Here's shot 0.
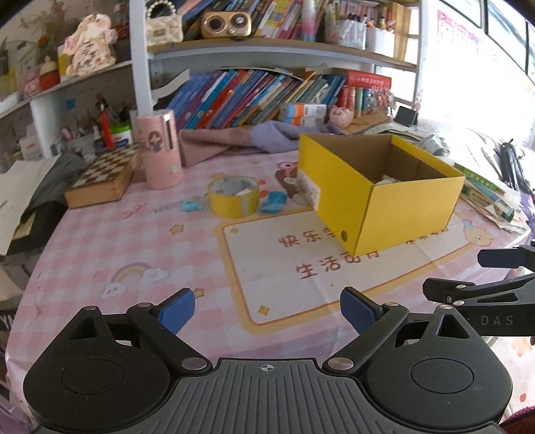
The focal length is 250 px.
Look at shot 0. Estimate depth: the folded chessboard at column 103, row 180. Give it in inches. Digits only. 17.8
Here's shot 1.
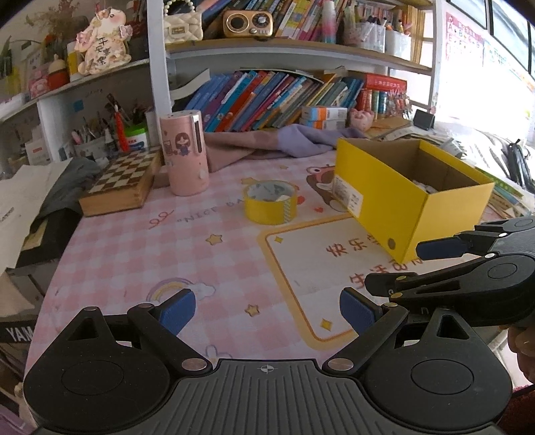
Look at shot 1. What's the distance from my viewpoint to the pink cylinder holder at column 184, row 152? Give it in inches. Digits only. 17.4
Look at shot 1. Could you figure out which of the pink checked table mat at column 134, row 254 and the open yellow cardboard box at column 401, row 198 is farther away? pink checked table mat
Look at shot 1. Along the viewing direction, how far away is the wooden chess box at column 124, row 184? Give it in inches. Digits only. 17.6
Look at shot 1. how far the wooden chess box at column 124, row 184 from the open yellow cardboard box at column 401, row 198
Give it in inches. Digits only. 19.7
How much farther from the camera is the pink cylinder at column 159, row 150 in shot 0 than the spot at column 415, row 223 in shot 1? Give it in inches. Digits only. 6.8
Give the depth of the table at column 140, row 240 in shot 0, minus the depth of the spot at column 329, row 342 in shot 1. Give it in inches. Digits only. 5.2
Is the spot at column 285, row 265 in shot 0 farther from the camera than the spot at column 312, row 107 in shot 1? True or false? false
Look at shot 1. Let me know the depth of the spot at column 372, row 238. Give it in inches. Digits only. 15.1
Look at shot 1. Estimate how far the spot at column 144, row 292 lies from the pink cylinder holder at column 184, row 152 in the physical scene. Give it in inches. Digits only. 10.7
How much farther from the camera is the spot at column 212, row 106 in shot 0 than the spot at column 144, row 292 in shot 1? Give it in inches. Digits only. 16.1
